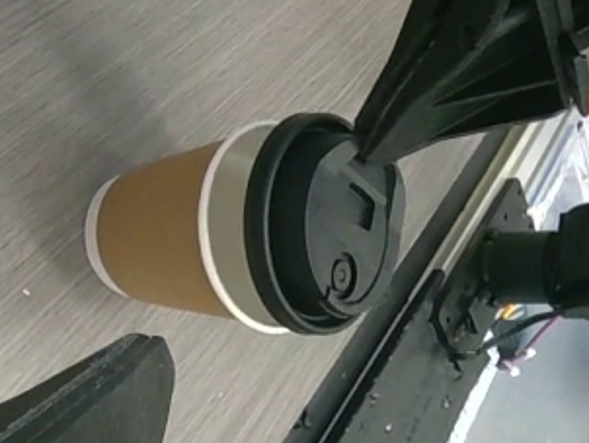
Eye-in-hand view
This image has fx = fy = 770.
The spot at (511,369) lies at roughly 68.3 cm from the camera.
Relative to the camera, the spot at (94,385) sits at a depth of 11.7 cm.
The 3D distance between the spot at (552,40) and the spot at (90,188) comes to 22.1 cm.
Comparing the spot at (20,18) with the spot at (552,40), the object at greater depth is the spot at (20,18).
